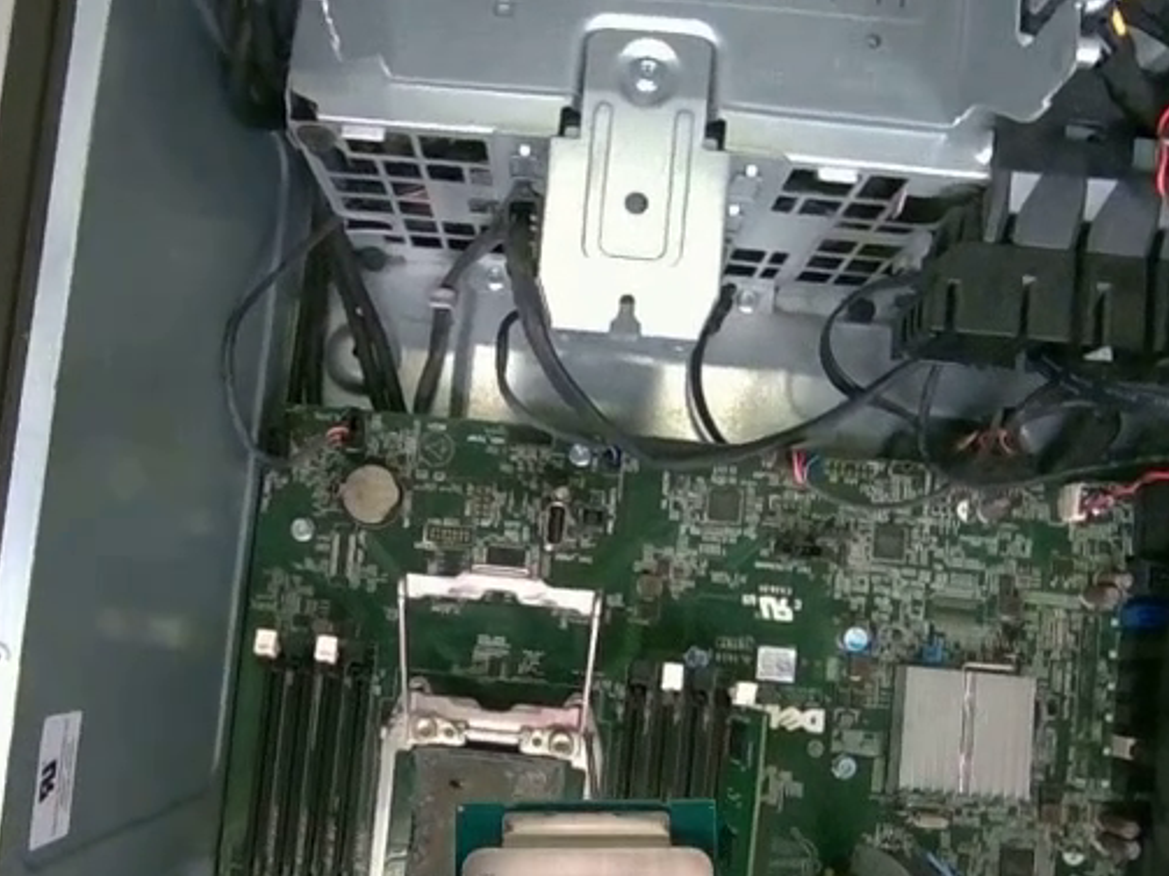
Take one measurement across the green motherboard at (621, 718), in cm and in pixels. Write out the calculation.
True size ~ 30.1 cm
Opposite edges: (236, 715), (1110, 724)
Size in pixels = sqrt((1110 - 236)**2 + (724 - 715)**2) = 874 px
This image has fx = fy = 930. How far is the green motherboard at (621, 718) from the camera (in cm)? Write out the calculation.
Distance from the camera = focal length * true size / size in pixels = 930 * 30.1 / 874 = 32.0 cm
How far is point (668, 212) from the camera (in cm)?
24.5
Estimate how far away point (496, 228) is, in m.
0.30
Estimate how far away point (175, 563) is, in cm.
26.6
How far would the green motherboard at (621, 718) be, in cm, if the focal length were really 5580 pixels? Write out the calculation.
Distance from the camera = focal length * true size / size in pixels = 5580 * 30.1 / 874 = 192.2 cm
